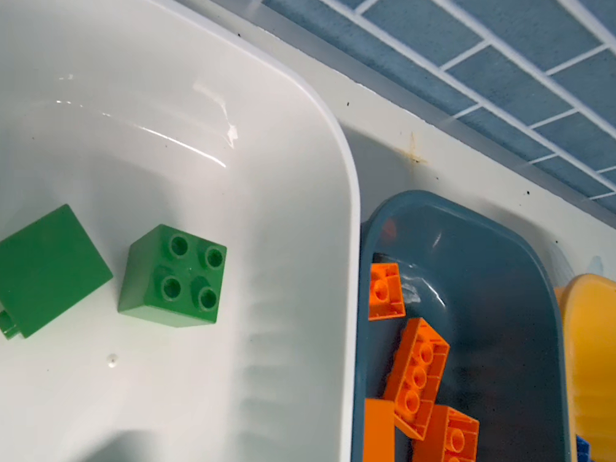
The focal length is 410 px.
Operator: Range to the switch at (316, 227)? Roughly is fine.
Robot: Not in frame.
Operator: Give a pixel on the white tub, and its distance along the optical axis in centimeters.
Robot: (347, 257), 19 centimeters
